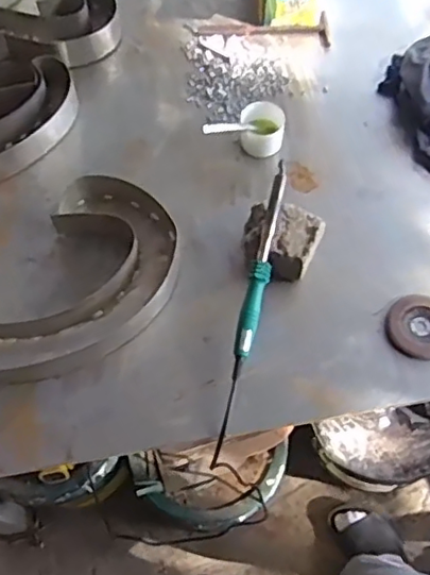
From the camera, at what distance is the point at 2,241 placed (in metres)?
0.96

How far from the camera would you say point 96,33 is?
44.13 inches

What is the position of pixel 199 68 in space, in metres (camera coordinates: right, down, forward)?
(-0.024, -0.360, 1.095)

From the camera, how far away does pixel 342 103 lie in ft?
3.50

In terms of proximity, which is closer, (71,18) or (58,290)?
(58,290)

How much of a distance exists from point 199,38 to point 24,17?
0.29 metres

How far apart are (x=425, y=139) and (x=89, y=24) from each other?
1.939 feet

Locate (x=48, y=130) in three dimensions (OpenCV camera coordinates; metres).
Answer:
(-0.253, -0.239, 1.024)

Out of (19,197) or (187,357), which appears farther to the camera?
(19,197)

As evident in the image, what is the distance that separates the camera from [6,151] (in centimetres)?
99.4

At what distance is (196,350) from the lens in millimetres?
859

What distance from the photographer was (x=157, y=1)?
1166 mm

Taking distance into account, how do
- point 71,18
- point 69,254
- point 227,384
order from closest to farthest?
1. point 227,384
2. point 69,254
3. point 71,18

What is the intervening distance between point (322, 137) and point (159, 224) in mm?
305

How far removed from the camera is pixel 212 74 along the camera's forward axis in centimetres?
108.5

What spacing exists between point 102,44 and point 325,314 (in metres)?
0.61

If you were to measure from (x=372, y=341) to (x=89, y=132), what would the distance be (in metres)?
0.54

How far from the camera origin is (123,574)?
1.45m

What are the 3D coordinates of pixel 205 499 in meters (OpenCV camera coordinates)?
(-0.017, 0.401, 1.202)

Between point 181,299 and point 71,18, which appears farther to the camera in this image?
point 71,18

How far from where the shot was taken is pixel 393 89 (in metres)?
1.06

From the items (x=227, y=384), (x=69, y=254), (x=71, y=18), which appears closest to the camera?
(x=227, y=384)

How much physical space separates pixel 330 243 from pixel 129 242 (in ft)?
0.93
